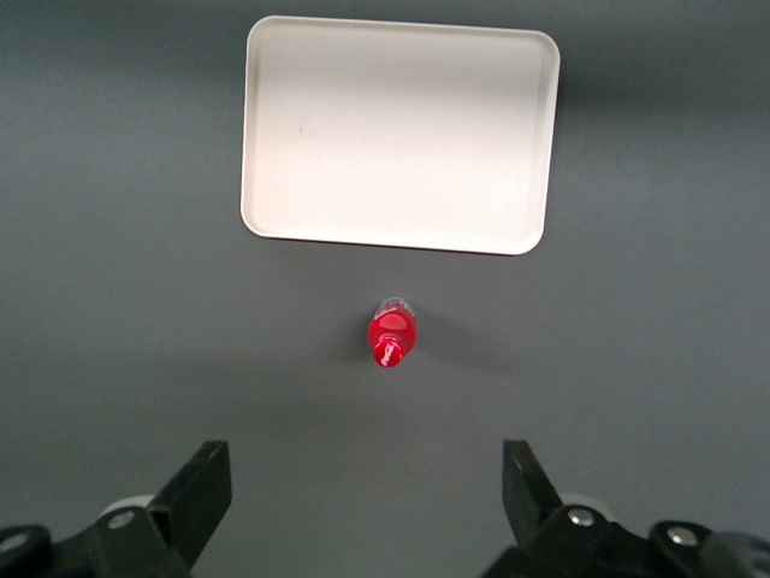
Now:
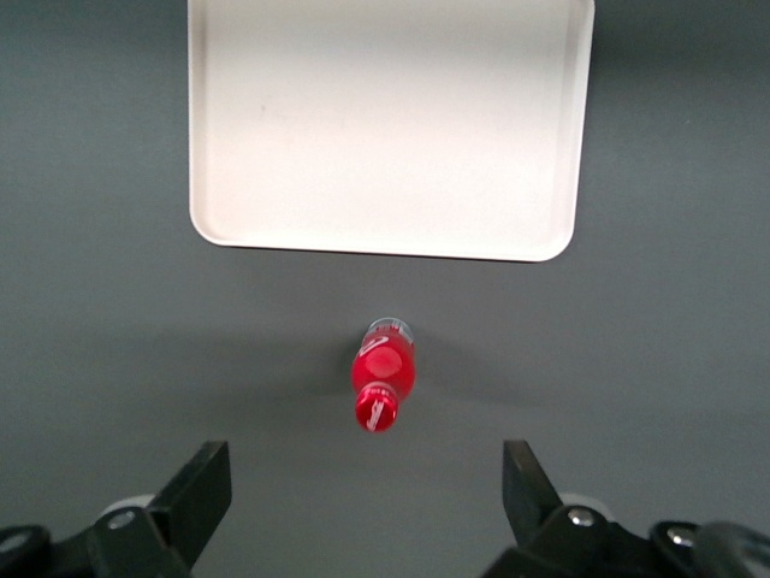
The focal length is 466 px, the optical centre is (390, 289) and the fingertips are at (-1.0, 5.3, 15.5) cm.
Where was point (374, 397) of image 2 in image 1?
[387, 341]
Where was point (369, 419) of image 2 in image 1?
[383, 357]
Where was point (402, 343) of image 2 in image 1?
[407, 313]
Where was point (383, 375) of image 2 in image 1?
[393, 328]
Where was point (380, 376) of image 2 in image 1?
[391, 329]
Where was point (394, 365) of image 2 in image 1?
[401, 324]
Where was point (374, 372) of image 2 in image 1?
[387, 327]
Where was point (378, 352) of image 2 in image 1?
[389, 316]
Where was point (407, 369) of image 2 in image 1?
[410, 330]
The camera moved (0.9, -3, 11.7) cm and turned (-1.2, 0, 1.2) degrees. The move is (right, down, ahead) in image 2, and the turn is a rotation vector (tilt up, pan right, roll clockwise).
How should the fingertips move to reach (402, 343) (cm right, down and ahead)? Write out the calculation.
In image 1: (407, 313)
Lens distortion: small
With the camera's turn undone = (407, 313) rotated by (1.2, 0, -1.2) degrees = (407, 303)
Shift in y = 303 - 343 = -40 px
Pixels from centre = 303 - 289 = 14 px
Depth = (focal length * move down - pixels from centre * move ahead) / shift = (466 * (-3) - 14 * 11.7) / (-40) = (-1398 - 163.8) / (-40) = -1561.8 / (-40) = 39.0 cm
Right of the camera = (x - centre x) * depth / focal length = (402 - 390) * 39.0 / 466 = 1.0 cm
Down from the camera = (y - centre y) * depth / focal length = (343 - 289) * 39.0 / 466 = 4.5 cm
Offset = (right, down, depth) - fingertips = (1.0, 4.5, 39.0) - (-1.0, 5.3, 15.5) = (2.0, -0.8, 23.5) cm
Would the fingertips close on that exact spot? no
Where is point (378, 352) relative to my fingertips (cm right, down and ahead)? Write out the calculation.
In image 1: (389, 316)
Lens distortion: small
With the camera's turn undone = (389, 316) rotated by (1.2, 0, -1.2) degrees = (389, 306)
Shift in y = 306 - 352 = -46 px
Pixels from centre = 306 - 289 = 17 px
Depth = (focal length * move down - pixels from centre * move ahead) / shift = (466 * (-3) - 17 * 11.7) / (-46) = (-1398 - 198.9) / (-46) = -1596.9 / (-46) = 34.7 cm
Right of the camera = (x - centre x) * depth / focal length = (378 - 390) * 34.7 / 466 = -0.9 cm
Down from the camera = (y - centre y) * depth / focal length = (352 - 289) * 34.7 / 466 = 4.7 cm
Offset = (right, down, depth) - fingertips = (-0.9, 4.7, 34.7) - (-1.0, 5.3, 15.5) = (0.1, -0.6, 19.2) cm
Would the fingertips close on that exact spot? no
